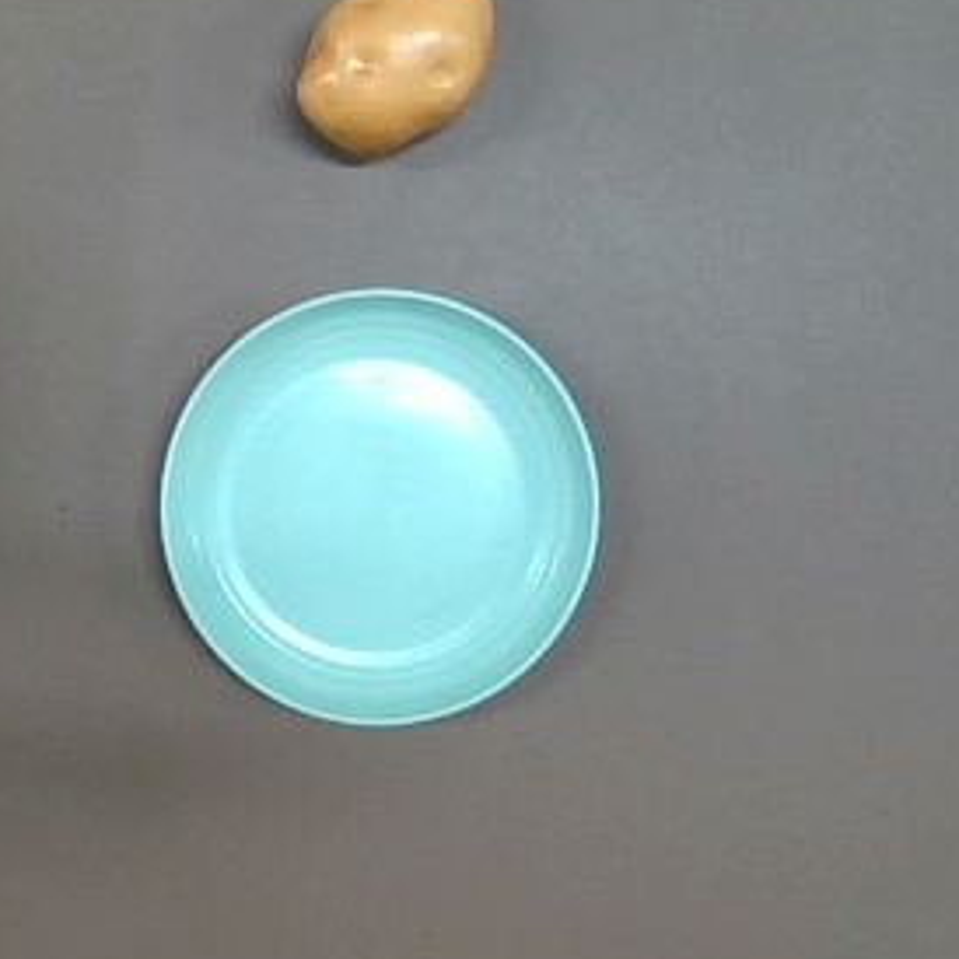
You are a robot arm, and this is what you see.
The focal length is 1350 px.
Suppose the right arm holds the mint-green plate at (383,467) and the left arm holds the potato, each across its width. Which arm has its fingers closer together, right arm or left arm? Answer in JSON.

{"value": "left arm"}

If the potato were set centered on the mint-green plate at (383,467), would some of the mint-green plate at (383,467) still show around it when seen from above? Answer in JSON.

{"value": "yes"}

